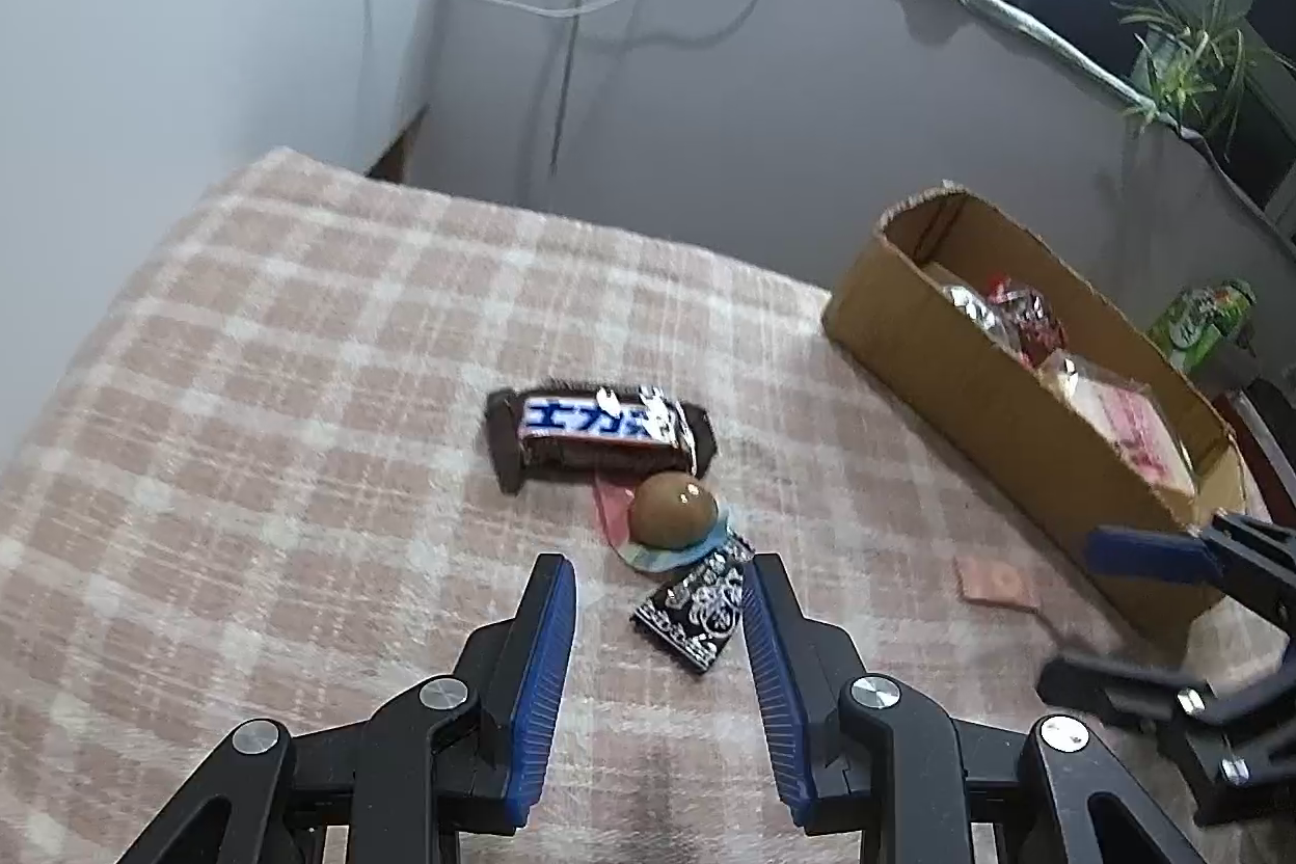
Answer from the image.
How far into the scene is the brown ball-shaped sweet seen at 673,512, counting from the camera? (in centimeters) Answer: approximately 20.1cm
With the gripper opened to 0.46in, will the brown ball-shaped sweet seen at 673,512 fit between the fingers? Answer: nope
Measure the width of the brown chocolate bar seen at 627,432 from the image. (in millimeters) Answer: approximately 30mm
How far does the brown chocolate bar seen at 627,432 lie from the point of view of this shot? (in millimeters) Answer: approximately 212mm
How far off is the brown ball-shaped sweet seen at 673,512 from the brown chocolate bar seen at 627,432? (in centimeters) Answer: approximately 3.1cm
